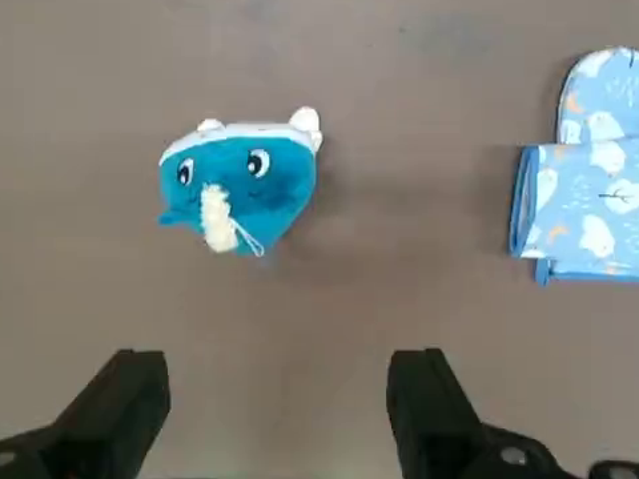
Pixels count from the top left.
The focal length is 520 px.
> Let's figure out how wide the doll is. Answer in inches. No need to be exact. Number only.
5
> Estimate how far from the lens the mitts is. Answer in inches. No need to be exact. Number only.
22
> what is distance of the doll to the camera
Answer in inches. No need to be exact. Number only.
16
